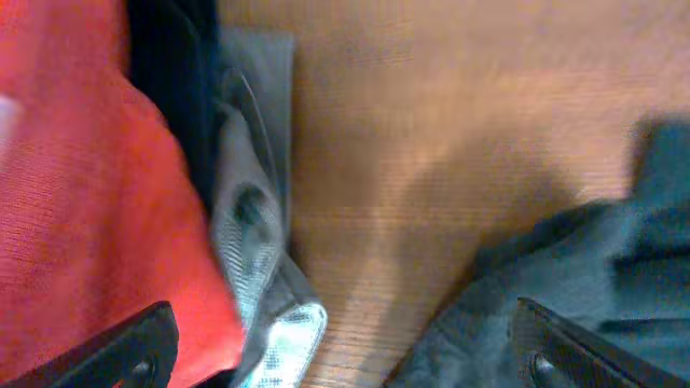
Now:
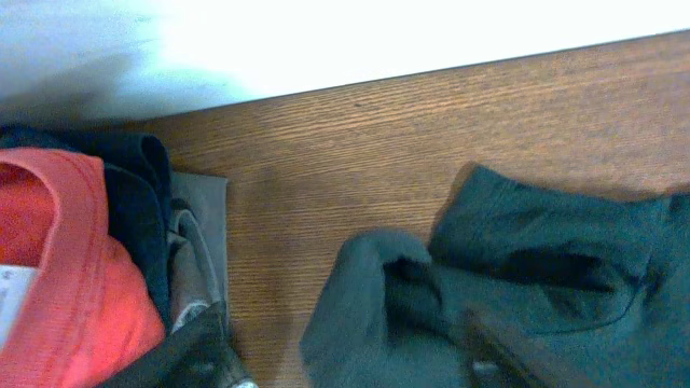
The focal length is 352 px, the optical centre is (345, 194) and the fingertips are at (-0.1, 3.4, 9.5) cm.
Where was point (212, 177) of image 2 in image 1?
[275, 33]
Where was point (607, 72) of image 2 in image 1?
out of view
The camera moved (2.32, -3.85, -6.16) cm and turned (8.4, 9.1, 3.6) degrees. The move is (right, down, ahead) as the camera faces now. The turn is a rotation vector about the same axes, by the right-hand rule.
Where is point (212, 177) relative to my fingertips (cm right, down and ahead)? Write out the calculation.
In image 1: (275, 33)
Lens distortion: small
Corrected for the turn = (275, 33) rotated by (-8.4, -9.1, -3.6) degrees = (211, 92)
Shift in y = 92 - 177 = -85 px
Pixels from centre = 92 - 194 = -102 px
Depth = (focal length * move down - pixels from centre * move ahead) / shift = (352 * (-3.85) - (-102) * (-6.16)) / (-85) = (-1355.2 - 628.32) / (-85) = -1983.52 / (-85) = 23.3 cm
Right of the camera = (x - centre x) * depth / focal length = (212 - 345) * 23.3 / 352 = -8.8 cm
Down from the camera = (y - centre y) * depth / focal length = (177 - 194) * 23.3 / 352 = -1.1 cm
From the fingertips = (right, down, depth) - fingertips = (-8.8, -1.1, 23.3) - (-0.1, 3.4, 9.5) = (-8.7, -4.5, 13.8) cm
Between the fingers? no
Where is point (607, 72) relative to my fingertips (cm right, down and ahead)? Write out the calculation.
In image 1: out of view, so can't triangulate
Depth ~ 21.4 cm
Right of the camera ~ 16.2 cm
Down from the camera ~ -7.6 cm
From the fingertips = (right, down, depth) - fingertips = (16.2, -7.6, 21.4) - (-0.1, 3.4, 9.5) = (16.3, -11.0, 11.9) cm
Between the fingers? no
